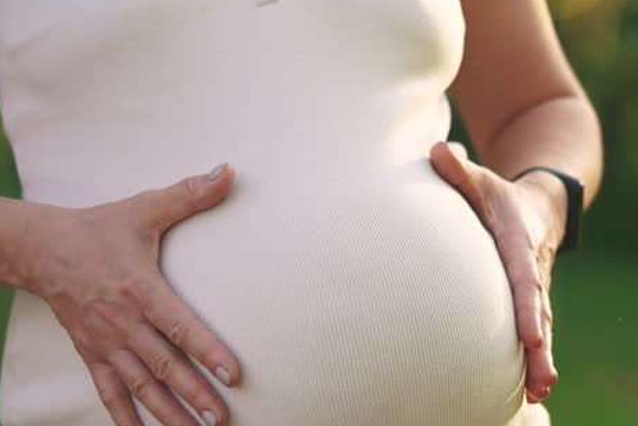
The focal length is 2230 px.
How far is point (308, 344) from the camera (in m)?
1.100
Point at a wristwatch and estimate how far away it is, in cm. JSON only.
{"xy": [573, 206], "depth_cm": 132.4}
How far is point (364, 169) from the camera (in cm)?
113.5
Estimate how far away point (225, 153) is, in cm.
111.8
